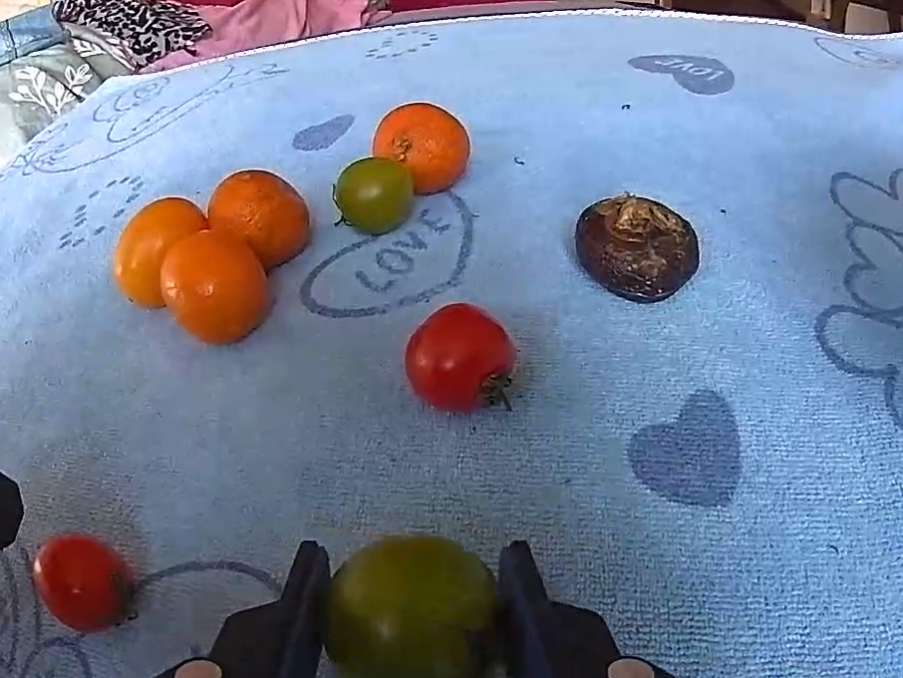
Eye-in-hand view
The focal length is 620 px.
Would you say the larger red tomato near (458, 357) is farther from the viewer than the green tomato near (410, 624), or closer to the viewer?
farther
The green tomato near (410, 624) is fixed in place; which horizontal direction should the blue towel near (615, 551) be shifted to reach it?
left
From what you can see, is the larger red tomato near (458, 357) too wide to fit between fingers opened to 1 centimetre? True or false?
true
